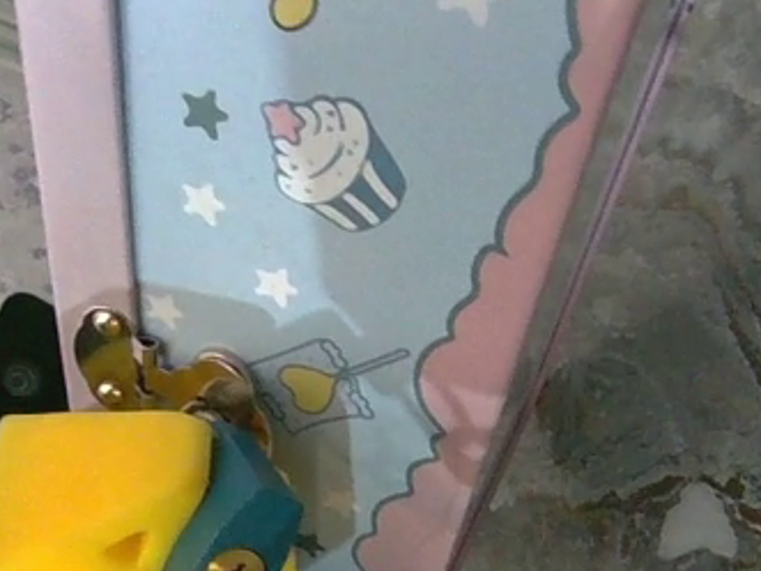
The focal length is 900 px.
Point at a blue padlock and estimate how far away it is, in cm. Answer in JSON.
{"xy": [247, 516], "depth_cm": 11.8}
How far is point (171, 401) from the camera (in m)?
0.140
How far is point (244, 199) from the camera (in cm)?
11.0
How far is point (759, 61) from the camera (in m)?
0.223
